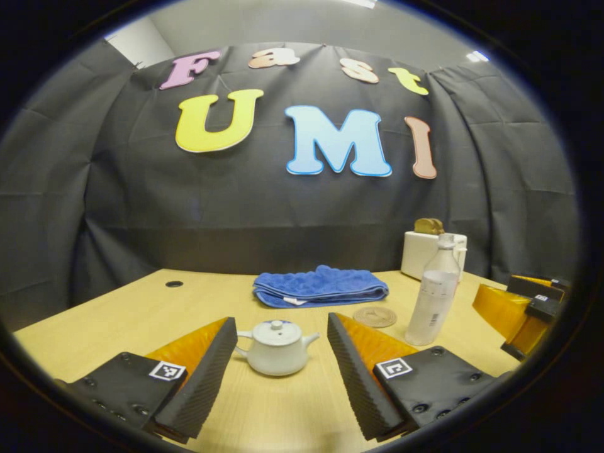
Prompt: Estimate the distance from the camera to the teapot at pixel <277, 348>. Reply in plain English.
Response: The scene depth at the teapot at pixel <277, 348> is 19.3 cm.

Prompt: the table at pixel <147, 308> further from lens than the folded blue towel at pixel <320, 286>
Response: nope

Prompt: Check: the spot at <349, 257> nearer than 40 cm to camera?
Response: nope

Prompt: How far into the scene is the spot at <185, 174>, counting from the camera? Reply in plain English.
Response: The spot at <185, 174> is at a depth of 59.5 cm.

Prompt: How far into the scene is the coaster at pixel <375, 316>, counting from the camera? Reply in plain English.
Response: Seen from the camera, the coaster at pixel <375, 316> lies at a depth of 36.3 cm.

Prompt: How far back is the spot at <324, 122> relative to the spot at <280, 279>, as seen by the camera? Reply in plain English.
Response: Depth-wise, the spot at <324, 122> exceeds the spot at <280, 279> by 13.4 cm.

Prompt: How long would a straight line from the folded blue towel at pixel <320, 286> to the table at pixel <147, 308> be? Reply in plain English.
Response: The direct distance between the folded blue towel at pixel <320, 286> and the table at pixel <147, 308> works out to 43.8 cm.

